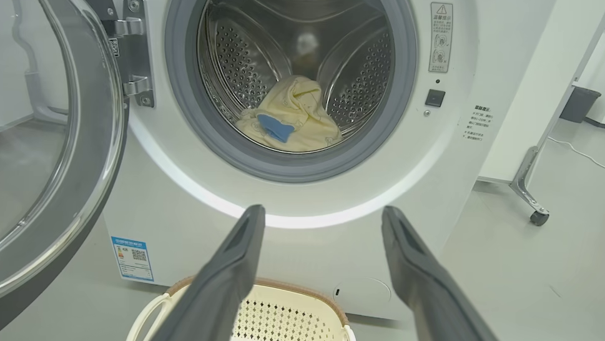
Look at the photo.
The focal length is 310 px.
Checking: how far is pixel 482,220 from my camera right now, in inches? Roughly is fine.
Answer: 39 inches or so.
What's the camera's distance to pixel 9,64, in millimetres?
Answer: 225 millimetres or so.
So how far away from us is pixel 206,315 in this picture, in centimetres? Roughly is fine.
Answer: Pixel 206,315 sits about 7 centimetres away.
